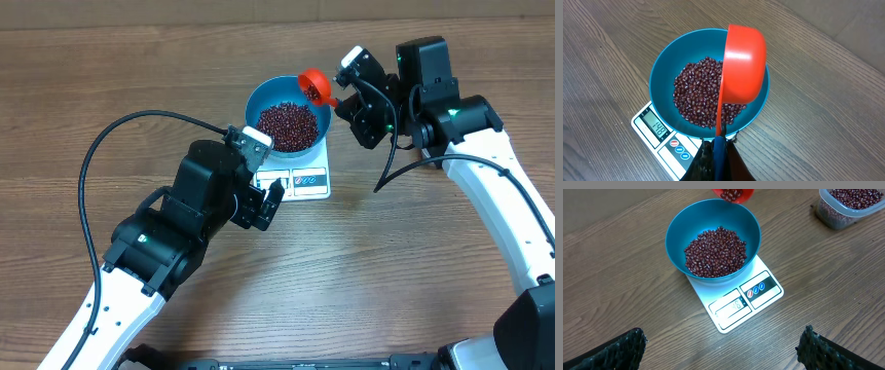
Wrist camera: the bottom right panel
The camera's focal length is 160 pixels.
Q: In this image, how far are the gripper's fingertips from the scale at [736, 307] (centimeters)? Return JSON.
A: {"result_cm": 22.6}
